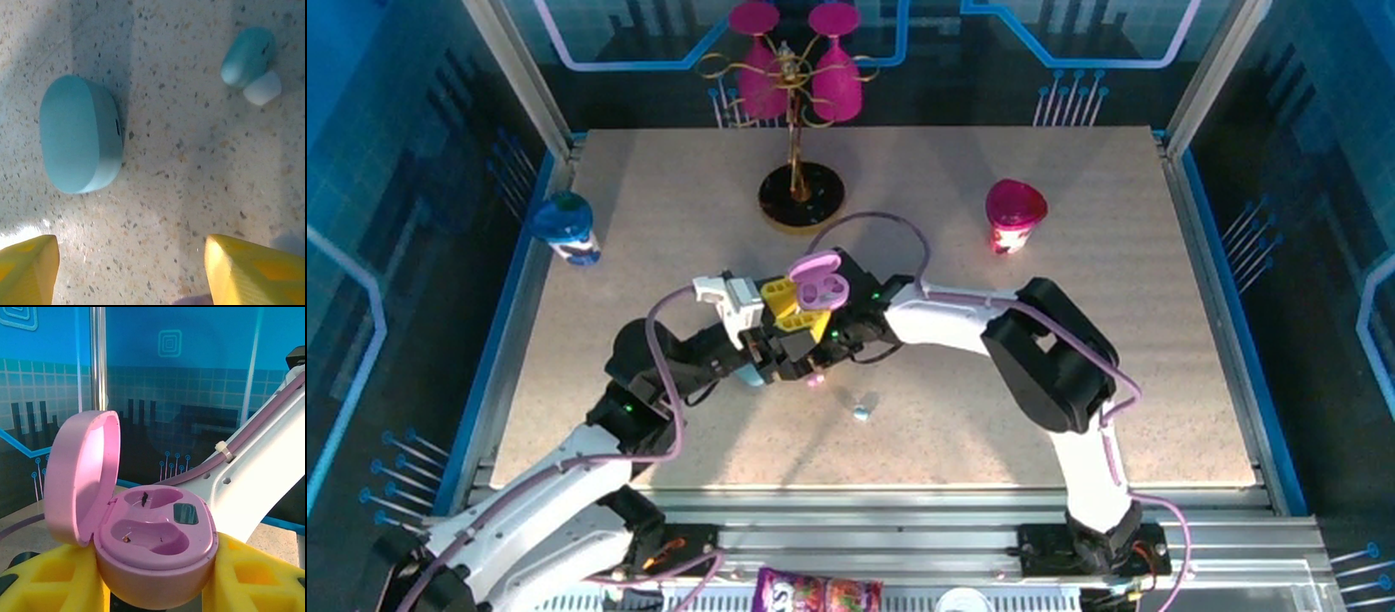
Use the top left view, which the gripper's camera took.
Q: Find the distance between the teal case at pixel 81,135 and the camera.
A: 11.5 centimetres
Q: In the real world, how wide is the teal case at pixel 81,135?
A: 4.4 centimetres
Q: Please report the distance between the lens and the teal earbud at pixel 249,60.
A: 8.5 centimetres
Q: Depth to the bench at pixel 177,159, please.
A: 11.5 centimetres
